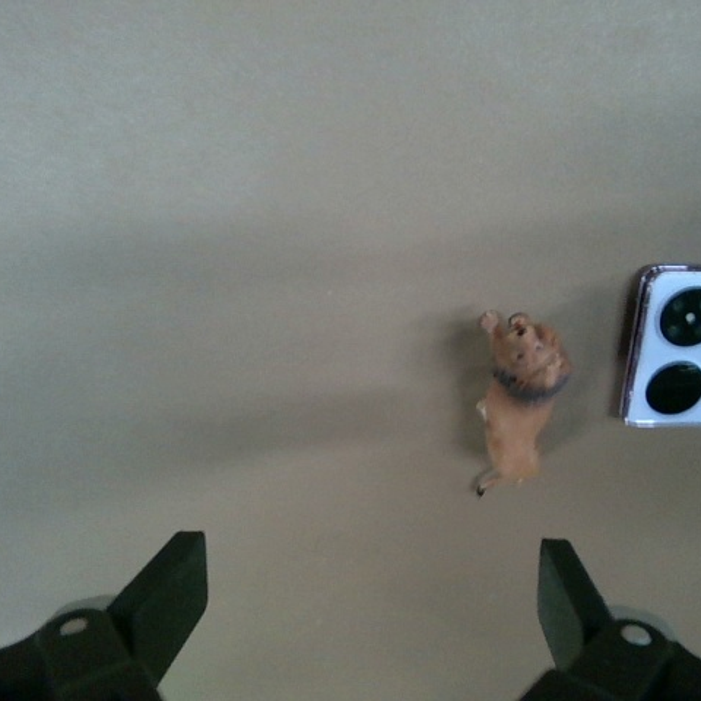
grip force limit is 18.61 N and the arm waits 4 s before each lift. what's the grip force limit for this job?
the grip force limit is 18.61 N.
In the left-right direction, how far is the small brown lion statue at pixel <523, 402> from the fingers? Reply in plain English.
That's 0.060 meters right.
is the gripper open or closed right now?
the gripper is open.
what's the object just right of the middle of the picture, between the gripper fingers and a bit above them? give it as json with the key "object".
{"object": "small brown animal figurine"}
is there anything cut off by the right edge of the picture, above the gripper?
yes, something is partly cut off by the right edge.
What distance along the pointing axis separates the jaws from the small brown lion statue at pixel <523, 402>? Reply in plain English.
The small brown lion statue at pixel <523, 402> is 0.085 meters ahead.
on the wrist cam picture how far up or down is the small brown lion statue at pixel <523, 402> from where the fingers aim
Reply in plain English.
Offset is 0.035 meters up.
